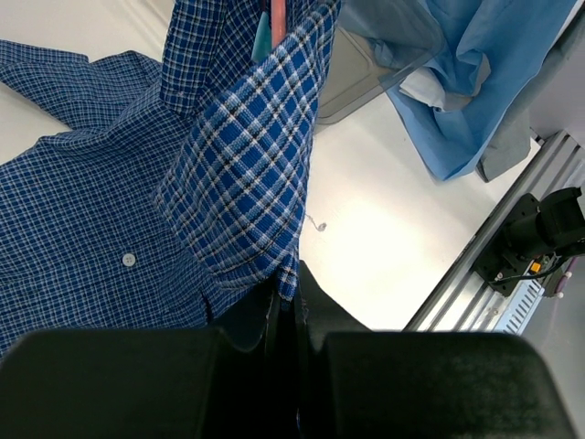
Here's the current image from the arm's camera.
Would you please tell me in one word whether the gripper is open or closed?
Closed

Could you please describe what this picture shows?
A gripper with dark fingers is over a white surface with a blue checked garment bunched up in front of it, while light blue and grey fabric lies at the upper right and some dark equipment is mounted on a metal rail at the right.

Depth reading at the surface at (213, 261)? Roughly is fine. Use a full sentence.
The image puts the surface at (213, 261) at a depth of 120 millimetres.

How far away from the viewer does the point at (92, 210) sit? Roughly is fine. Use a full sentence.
The image puts the point at (92, 210) at a depth of 357 millimetres.

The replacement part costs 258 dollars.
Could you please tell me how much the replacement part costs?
The replacement part costs 258 dollars.

